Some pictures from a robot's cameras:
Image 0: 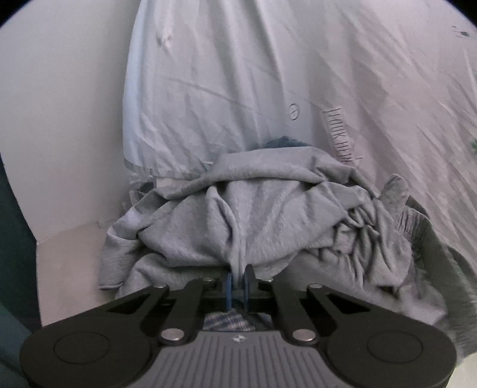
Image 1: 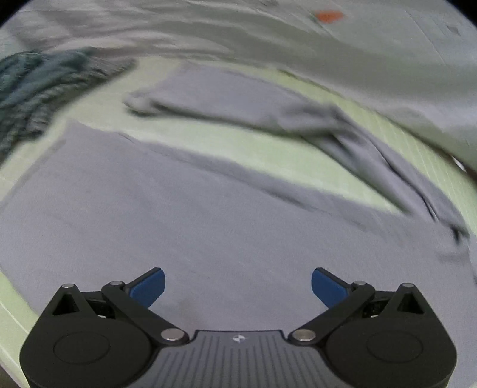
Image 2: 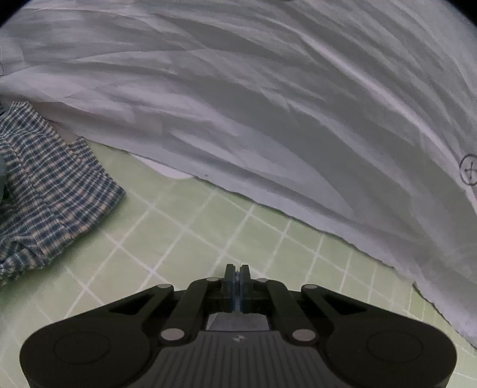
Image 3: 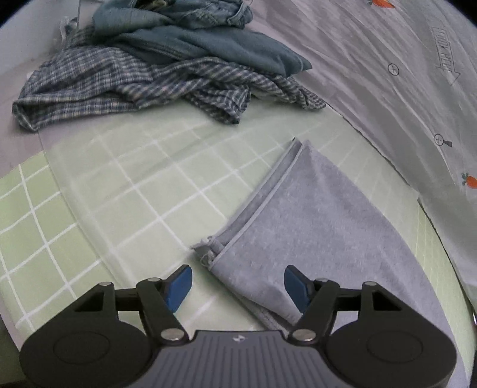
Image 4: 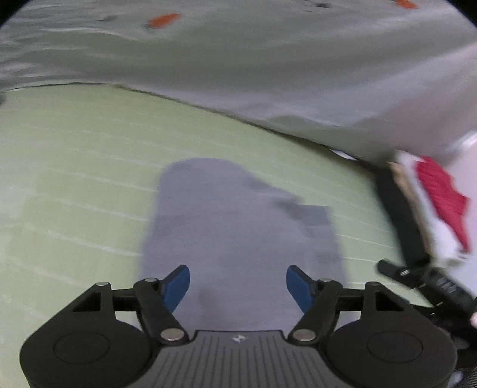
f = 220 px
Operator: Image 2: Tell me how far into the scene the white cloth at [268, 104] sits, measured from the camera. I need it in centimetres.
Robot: I'd estimate 14.9 cm.
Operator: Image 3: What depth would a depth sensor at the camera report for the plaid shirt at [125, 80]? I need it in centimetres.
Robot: Somewhere near 19.1 cm.
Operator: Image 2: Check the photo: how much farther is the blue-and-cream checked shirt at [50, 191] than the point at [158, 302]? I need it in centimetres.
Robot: 5.2 cm behind.
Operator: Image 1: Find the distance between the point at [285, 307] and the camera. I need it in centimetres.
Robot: Maybe 17.2 cm.
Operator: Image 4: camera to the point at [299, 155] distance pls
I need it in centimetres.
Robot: 47.5 cm, roughly.
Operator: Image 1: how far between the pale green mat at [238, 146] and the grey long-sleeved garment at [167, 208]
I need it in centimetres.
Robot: 11.5 cm
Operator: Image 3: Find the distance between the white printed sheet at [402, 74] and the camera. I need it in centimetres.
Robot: It's 31.1 cm away.
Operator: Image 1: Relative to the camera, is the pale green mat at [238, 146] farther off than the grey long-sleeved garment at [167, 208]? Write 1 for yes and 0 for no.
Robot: 1
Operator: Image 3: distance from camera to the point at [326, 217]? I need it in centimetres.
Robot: Approximately 24.5 cm.
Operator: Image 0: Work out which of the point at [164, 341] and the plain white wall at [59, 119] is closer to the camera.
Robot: The point at [164, 341] is the nearer one.
